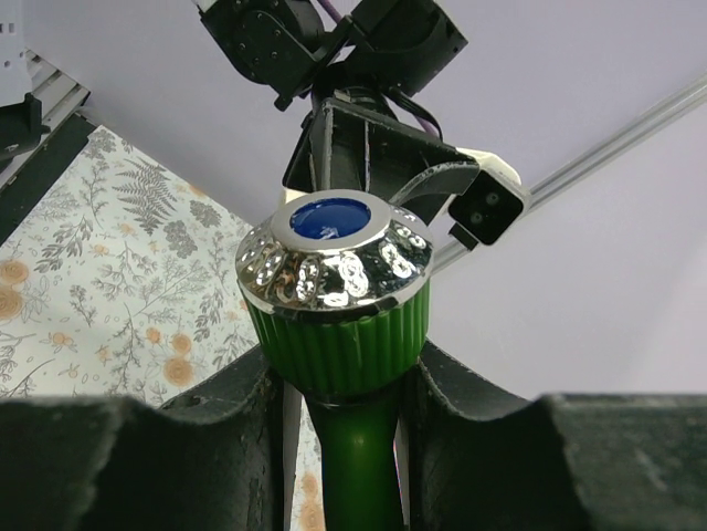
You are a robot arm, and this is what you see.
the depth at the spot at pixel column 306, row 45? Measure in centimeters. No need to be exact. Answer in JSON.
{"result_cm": 29}
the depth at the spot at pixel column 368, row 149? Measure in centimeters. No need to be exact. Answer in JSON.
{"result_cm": 23}
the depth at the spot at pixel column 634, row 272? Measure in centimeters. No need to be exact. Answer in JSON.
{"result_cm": 67}
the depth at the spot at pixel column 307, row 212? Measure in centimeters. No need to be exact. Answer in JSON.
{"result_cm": 9}
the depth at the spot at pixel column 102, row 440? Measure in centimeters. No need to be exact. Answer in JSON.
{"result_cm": 3}
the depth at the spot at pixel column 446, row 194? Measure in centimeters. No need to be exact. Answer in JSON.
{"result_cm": 28}
